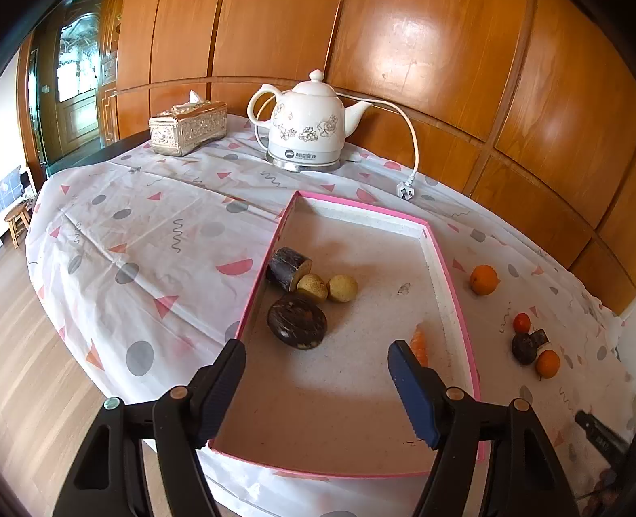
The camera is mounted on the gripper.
Can you tell how far the surface at (306, 383) is from the camera in cm?
16.7 centimetres.

Which would the camera see as farther away: the dark round fruit at (297, 320) or the silver tissue box at (189, 126)?
The silver tissue box.

how far is it the small red tomato at (521, 322) to the pink-rimmed box at (433, 241)
Measure in cm.
17.1 centimetres.

What's the z-distance of the pink-rimmed box at (433, 241) from the camera in cm?
29.3 centimetres.

Order the small red tomato at (521, 322) and the white floral kettle at (308, 124) by distance to the camera: which is closest?
The small red tomato.

What's the depth of the surface at (260, 251) in this frame in cm?
26.8 centimetres.

